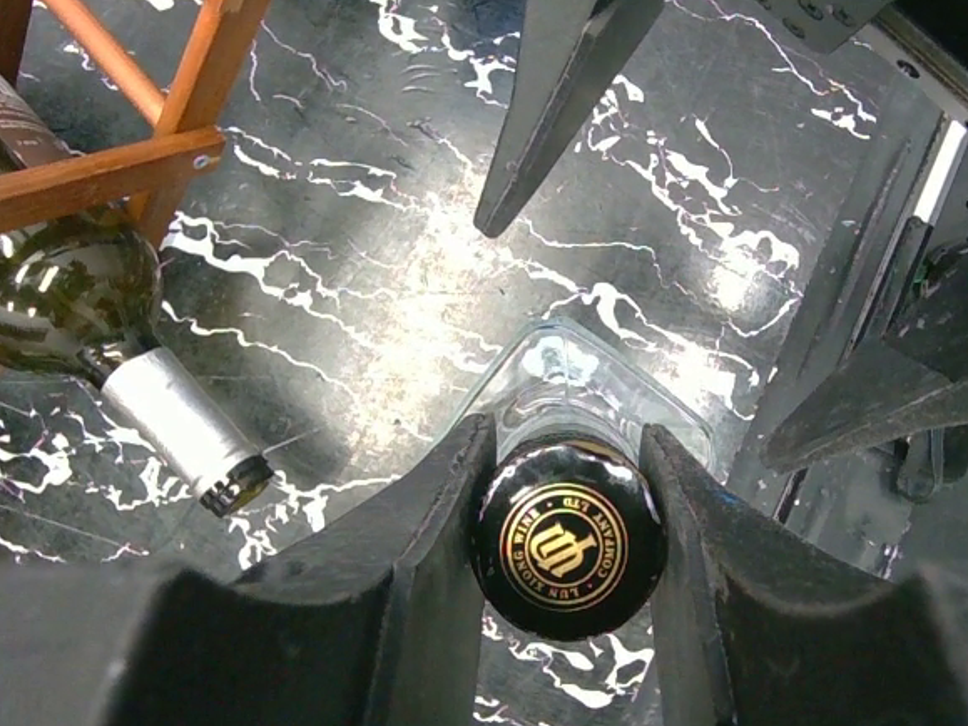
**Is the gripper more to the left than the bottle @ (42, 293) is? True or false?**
False

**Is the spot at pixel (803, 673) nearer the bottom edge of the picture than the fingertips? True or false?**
True.

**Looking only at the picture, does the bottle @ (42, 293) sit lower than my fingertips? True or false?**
False.

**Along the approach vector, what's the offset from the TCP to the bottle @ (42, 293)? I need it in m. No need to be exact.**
The remaining forward travel before the fingers are even with the bottle @ (42, 293) is 0.11 m.

